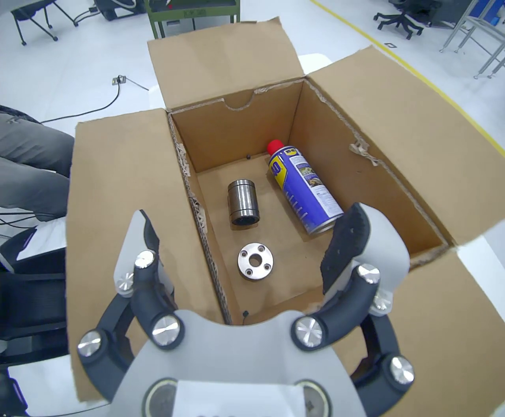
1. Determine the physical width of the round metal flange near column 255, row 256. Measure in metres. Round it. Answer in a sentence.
The real-world width of the round metal flange near column 255, row 256 is close to 0.06 m.
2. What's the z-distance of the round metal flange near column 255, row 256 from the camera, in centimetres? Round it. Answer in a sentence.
The distance from the camera to the round metal flange near column 255, row 256 is 32 cm.
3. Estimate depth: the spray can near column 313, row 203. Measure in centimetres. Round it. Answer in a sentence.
The camera sees the spray can near column 313, row 203 at a depth of 29 cm.
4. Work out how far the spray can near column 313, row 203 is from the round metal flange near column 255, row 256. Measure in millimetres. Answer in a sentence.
The spray can near column 313, row 203 and the round metal flange near column 255, row 256 sit about 130 mm from each other.
